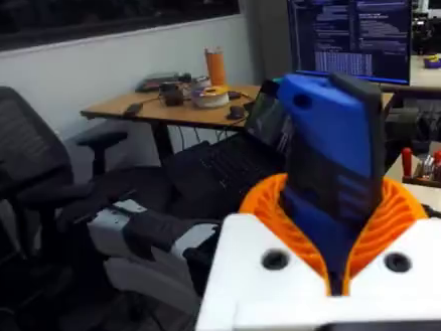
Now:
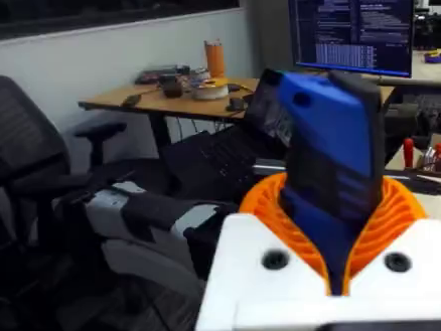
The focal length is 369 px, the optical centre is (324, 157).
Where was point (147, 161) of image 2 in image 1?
[149, 170]
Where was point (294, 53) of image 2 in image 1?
[294, 61]
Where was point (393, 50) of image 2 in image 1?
[391, 58]
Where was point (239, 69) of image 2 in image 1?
[239, 78]
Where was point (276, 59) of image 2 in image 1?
[276, 68]
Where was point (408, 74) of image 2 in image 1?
[406, 82]
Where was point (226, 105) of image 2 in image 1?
[226, 113]
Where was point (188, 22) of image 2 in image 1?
[189, 30]
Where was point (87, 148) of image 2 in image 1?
[89, 156]
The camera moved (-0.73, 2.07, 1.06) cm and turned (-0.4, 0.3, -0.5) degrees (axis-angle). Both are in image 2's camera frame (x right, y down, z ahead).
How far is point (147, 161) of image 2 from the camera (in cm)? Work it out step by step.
In image 1: (149, 170)
Lens distortion: small
Without the rotation = (149, 170) rotated by (0.4, -0.3, 0.5) degrees = (147, 166)
Parallax in y = 166 - 161 = 5 px, too small to triangulate
Estimated depth ≈ 192.1 cm
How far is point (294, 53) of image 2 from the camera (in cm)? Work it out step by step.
In image 1: (294, 61)
Lens distortion: small
Without the rotation = (294, 61) rotated by (0.4, -0.3, 0.5) degrees = (293, 58)
Parallax in y = 58 - 53 = 5 px, too small to triangulate
Estimated depth ≈ 172.2 cm
